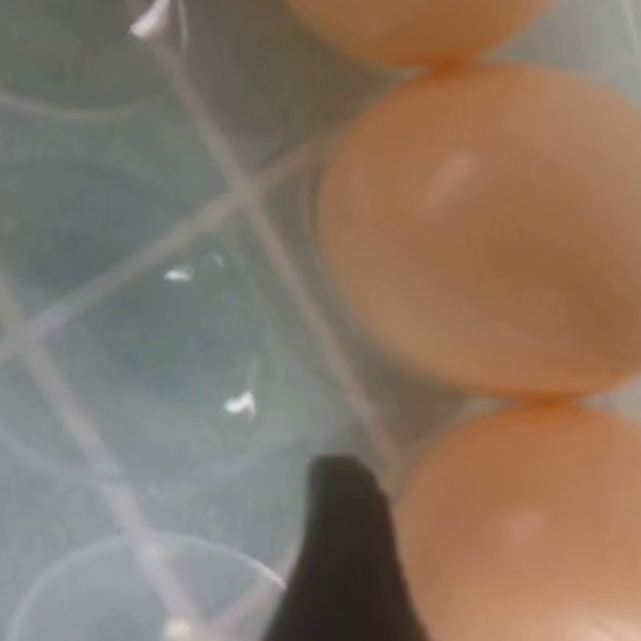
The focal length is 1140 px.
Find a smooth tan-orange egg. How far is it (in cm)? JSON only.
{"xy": [519, 227], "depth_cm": 14.6}
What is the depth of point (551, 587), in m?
0.141
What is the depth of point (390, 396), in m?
0.174
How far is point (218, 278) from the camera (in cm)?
16.4
